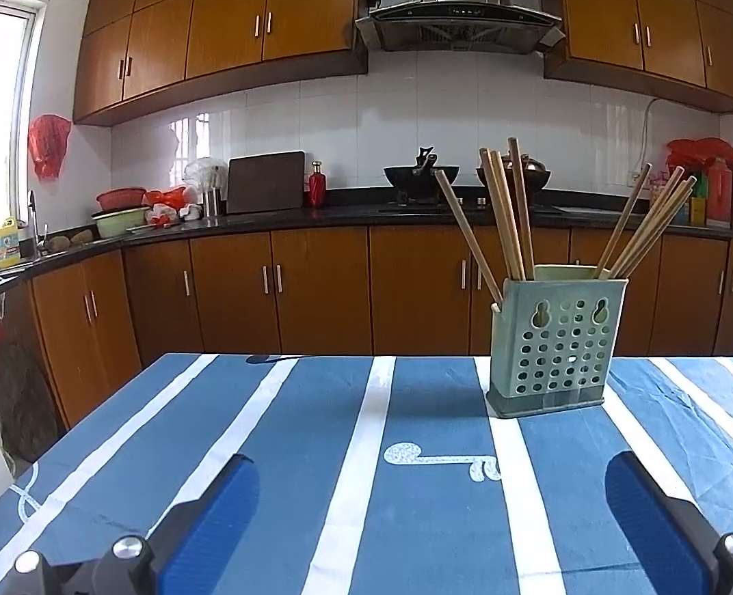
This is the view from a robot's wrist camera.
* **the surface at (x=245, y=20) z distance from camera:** 1.6 meters
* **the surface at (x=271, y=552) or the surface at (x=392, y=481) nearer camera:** the surface at (x=271, y=552)
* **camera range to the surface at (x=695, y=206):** 1.6 meters
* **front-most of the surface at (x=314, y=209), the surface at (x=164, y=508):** the surface at (x=164, y=508)
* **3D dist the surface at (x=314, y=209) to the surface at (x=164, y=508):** 1.7 meters
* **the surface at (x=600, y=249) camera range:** 1.4 meters
